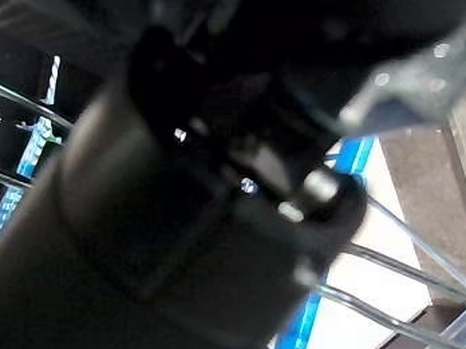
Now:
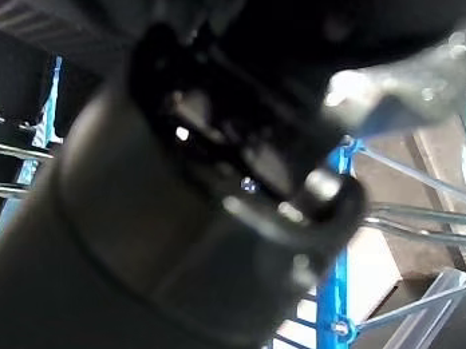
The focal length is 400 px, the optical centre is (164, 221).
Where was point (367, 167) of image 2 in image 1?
[407, 186]
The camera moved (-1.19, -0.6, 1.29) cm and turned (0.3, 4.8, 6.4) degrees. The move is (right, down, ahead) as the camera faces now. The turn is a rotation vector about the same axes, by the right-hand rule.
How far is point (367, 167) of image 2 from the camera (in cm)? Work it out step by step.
Match in image 1: (407, 186)
Lens distortion: small
Corrected for the turn = (407, 186) rotated by (-0.3, -4.8, -6.4) degrees = (358, 166)
Shift in x = 358 - 367 = -9 px, too small to triangulate
Depth by eye: about 84.5 cm
